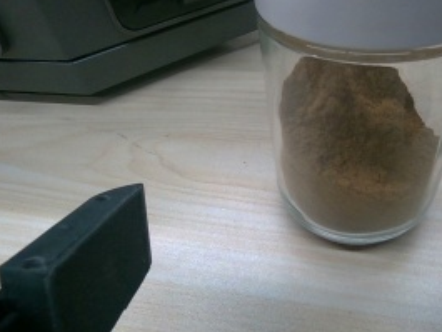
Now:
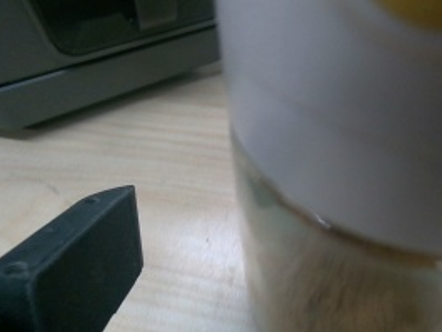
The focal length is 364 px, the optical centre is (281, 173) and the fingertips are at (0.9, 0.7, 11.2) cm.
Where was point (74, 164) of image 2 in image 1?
[136, 118]
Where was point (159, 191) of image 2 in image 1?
[204, 132]
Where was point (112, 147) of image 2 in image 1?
[164, 105]
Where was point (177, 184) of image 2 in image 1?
[218, 126]
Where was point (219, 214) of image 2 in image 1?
[253, 144]
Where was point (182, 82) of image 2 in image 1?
[217, 55]
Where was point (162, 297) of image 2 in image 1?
[212, 200]
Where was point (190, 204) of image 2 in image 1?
[230, 139]
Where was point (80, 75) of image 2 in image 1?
[139, 47]
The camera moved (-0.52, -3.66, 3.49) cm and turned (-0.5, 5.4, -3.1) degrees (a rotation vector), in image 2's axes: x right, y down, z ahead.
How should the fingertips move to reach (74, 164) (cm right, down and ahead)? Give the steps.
In image 1: (136, 118)
Lens distortion: small
Corrected for the turn = (136, 118) rotated by (0.5, -5.4, 3.1) degrees = (98, 103)
Shift in y = 103 - 164 = -61 px
Pixels from centre = 103 - 173 = -70 px
Depth = (focal length * move down - pixels from centre * move ahead) / shift = (364 * (-3.66) - (-70) * 3.49) / (-61) = (-1332.24 - (-244.3)) / (-61) = -1087.94 / (-61) = 17.8 cm
Right of the camera = (x - centre x) * depth / focal length = (74 - 281) * 17.8 / 364 = -10.1 cm
Down from the camera = (y - centre y) * depth / focal length = (164 - 173) * 17.8 / 364 = -0.4 cm
Offset = (right, down, depth) - fingertips = (-10.1, -0.4, 17.8) - (0.9, 0.7, 11.2) = (-11.0, -1.1, 6.6) cm
Is that point where the fingertips would close? no
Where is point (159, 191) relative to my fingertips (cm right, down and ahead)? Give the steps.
In image 1: (204, 132)
Lens distortion: small
Corrected for the turn = (204, 132) rotated by (0.5, -5.4, 3.1) degrees = (170, 123)
Shift in y = 123 - 191 = -68 px
Pixels from centre = 123 - 173 = -50 px
Depth = (focal length * move down - pixels from centre * move ahead) / shift = (364 * (-3.66) - (-50) * 3.49) / (-68) = (-1332.24 - (-174.5)) / (-68) = -1157.74 / (-68) = 17.0 cm
Right of the camera = (x - centre x) * depth / focal length = (159 - 281) * 17.0 / 364 = -5.7 cm
Down from the camera = (y - centre y) * depth / focal length = (191 - 173) * 17.0 / 364 = 0.8 cm
Offset = (right, down, depth) - fingertips = (-5.7, 0.8, 17.0) - (0.9, 0.7, 11.2) = (-6.6, 0.1, 5.8) cm
Is that point where the fingertips would close? no
